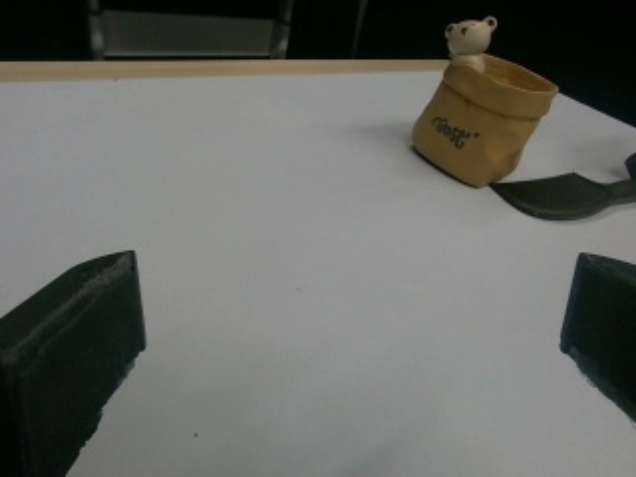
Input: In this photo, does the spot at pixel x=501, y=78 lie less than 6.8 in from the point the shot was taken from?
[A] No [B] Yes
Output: [A] No
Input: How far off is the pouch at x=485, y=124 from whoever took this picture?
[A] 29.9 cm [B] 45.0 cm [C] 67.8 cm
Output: [A] 29.9 cm
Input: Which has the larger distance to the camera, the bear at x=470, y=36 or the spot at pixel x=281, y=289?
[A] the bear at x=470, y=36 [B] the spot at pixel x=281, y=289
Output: [A] the bear at x=470, y=36
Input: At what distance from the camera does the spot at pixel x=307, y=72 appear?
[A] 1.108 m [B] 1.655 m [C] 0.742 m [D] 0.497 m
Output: [D] 0.497 m
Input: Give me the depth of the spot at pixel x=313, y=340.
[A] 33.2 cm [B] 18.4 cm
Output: [B] 18.4 cm
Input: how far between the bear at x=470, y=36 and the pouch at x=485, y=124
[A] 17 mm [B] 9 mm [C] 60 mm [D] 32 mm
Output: [C] 60 mm
